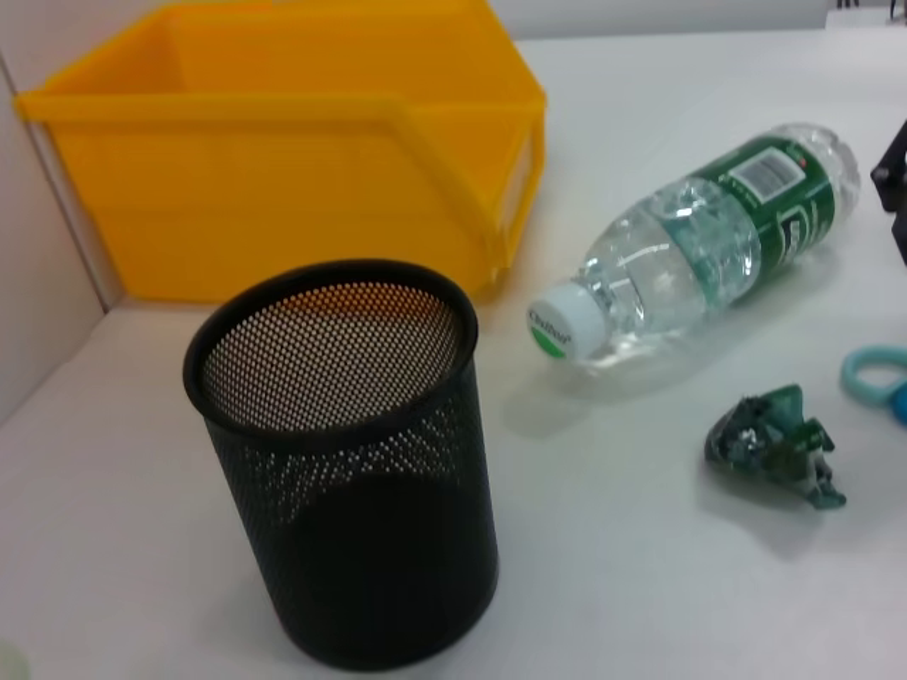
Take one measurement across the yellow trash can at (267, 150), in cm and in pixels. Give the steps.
True size ≈ 23.7 cm
Edge pixels: (63, 158), (543, 140)
Apparent size = √((543 - 63)² + (158 - 140)²) = 480 px
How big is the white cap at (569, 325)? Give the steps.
True size ≈ 3.1 cm
Edge pixels: (547, 292), (590, 357)
Apparent size = √((590 - 547)² + (357 - 292)²) = 78 px
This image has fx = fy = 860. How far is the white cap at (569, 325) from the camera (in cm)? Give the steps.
Depth = focal length × true size / apparent size = 860 × 3.1 / 78 = 34.2 cm
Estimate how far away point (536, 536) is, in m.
0.30
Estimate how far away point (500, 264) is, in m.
0.39
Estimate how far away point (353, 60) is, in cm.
46.4
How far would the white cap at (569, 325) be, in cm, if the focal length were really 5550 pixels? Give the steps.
Depth = focal length × true size / apparent size = 5550 × 3.1 / 78 = 220.6 cm
